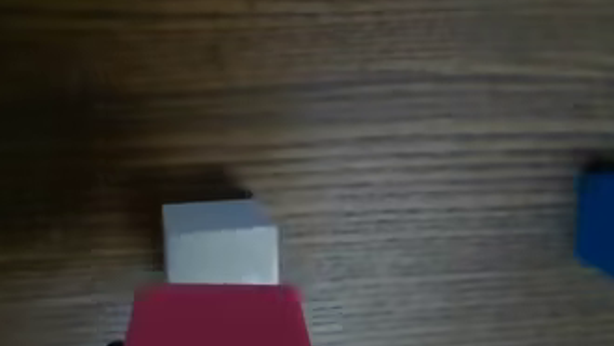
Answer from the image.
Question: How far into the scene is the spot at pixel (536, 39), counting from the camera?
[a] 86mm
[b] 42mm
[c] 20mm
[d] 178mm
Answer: d

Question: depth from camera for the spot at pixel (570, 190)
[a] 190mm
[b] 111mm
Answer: a

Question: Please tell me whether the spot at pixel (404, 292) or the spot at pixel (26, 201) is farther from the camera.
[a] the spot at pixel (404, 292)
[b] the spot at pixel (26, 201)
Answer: a

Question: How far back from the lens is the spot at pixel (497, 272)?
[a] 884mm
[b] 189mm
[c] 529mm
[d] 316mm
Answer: b

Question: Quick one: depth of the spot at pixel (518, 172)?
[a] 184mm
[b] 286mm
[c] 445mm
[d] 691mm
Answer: a

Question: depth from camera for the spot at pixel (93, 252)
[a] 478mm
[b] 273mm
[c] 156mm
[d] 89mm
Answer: c

